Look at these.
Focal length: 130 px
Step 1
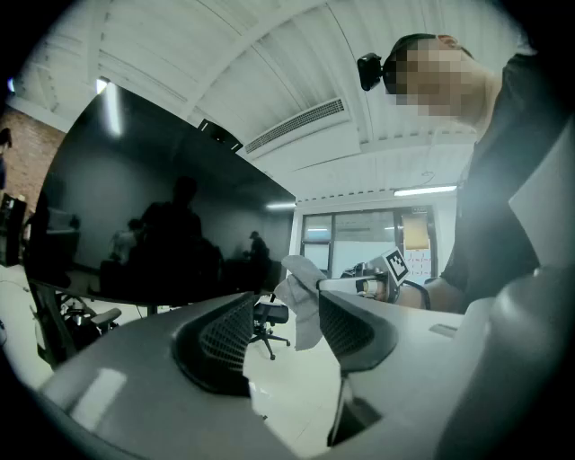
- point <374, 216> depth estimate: 3.11 metres.
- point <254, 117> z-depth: 1.51 metres.
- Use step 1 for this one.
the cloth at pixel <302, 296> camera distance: 0.26 metres.
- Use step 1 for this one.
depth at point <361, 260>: 3.03 metres.
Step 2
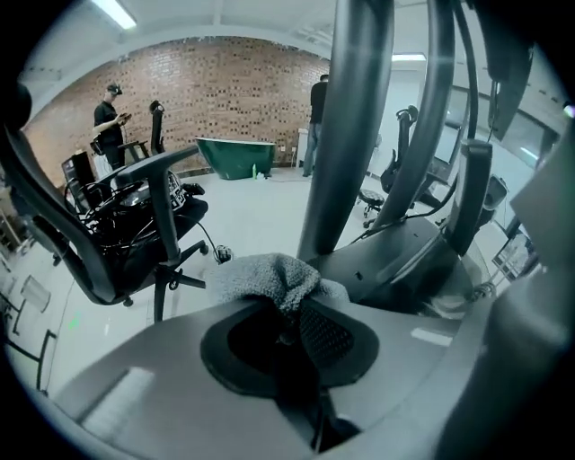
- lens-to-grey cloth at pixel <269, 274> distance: 0.10 metres.
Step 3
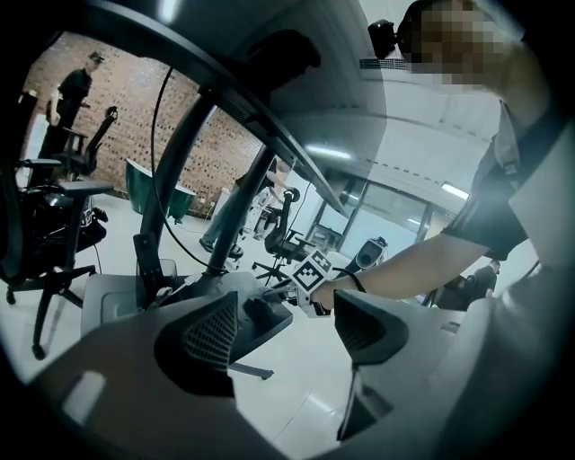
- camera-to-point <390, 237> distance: 2.73 metres.
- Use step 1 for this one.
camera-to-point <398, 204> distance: 2.71 metres.
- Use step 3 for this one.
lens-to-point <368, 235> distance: 3.00 metres.
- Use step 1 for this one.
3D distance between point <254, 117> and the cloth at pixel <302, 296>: 2.10 metres.
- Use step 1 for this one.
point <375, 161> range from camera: 1.89 metres.
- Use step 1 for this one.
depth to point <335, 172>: 2.42 metres.
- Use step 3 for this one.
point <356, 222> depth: 3.22 metres.
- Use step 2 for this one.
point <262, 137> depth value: 2.27 metres.
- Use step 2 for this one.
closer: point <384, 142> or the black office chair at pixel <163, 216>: The black office chair at pixel <163, 216>.
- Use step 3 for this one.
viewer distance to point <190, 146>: 0.21 metres.
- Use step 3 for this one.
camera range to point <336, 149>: 0.34 metres.
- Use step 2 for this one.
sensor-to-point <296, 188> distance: 1.94 metres.
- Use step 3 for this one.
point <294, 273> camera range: 0.30 metres.
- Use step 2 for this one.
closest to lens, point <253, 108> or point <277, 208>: Point <277, 208>.
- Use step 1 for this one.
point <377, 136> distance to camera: 1.42 metres.
